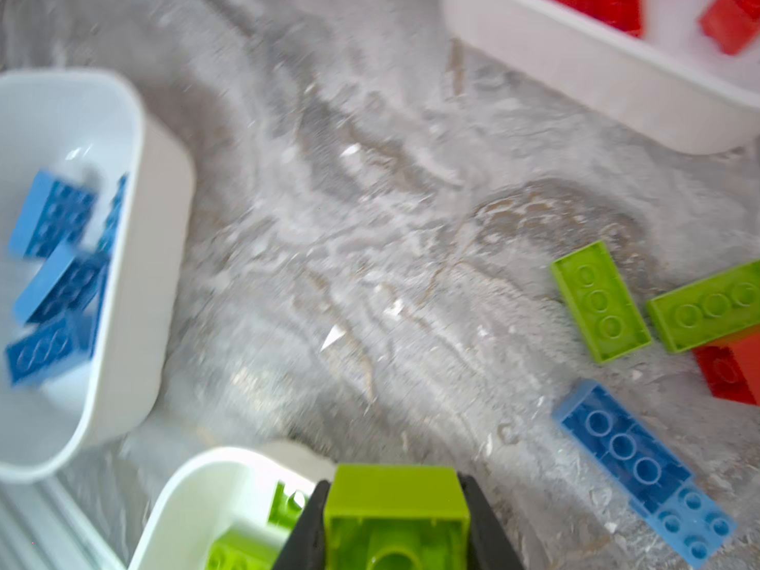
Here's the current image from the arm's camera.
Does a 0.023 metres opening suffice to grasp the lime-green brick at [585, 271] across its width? No.
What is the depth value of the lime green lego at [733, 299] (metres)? 0.198 metres.
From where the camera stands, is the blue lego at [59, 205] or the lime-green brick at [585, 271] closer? The lime-green brick.
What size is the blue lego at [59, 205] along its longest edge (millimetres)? 60 millimetres.
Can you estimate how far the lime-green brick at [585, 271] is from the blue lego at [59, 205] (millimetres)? 389 millimetres.
